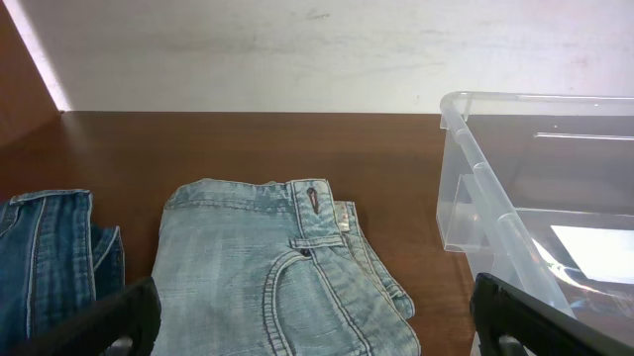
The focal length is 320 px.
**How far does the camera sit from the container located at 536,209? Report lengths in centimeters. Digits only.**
36.6

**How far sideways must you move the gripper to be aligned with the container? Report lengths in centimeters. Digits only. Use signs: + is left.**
-25.1

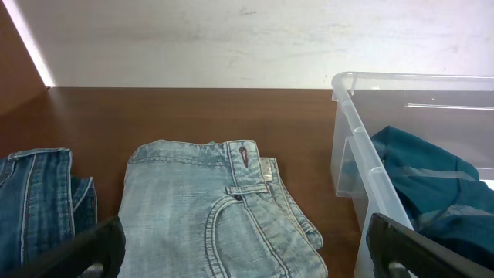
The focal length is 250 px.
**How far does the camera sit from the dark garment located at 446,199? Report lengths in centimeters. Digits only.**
22.4

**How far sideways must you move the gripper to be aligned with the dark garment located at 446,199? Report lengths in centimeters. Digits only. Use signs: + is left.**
-18.0

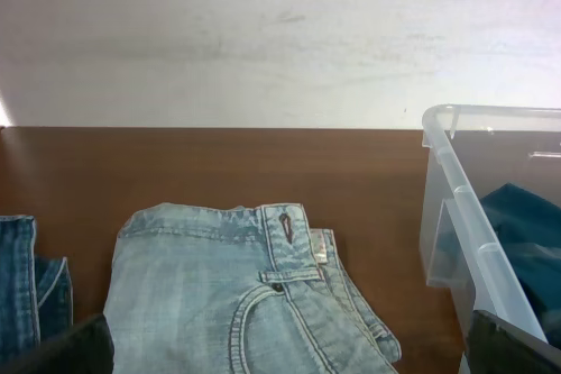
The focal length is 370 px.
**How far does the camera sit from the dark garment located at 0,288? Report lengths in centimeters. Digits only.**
26.3

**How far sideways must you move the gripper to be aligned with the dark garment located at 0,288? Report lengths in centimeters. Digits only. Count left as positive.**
+21.2

